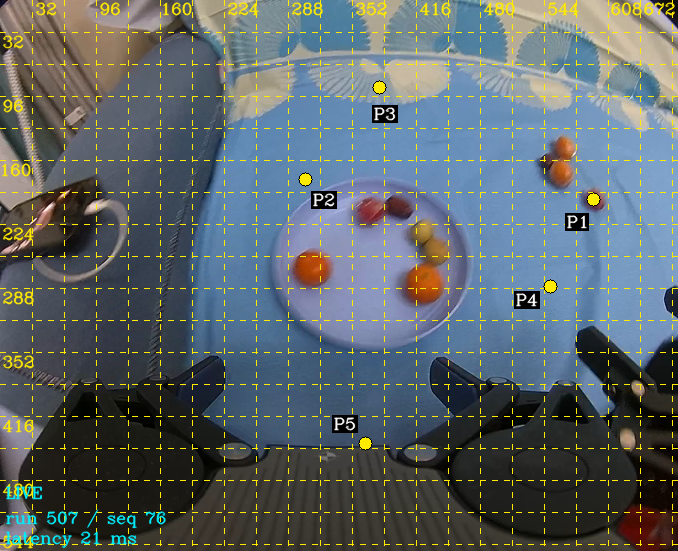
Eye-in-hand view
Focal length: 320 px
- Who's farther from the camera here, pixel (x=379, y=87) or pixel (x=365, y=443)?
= pixel (x=379, y=87)
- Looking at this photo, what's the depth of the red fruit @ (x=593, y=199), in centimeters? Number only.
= 31.6
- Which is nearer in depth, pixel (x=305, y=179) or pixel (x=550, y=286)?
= pixel (x=550, y=286)
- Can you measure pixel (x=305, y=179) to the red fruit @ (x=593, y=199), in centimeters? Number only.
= 41.5
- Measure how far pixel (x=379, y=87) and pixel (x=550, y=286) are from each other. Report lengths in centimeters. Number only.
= 43.2
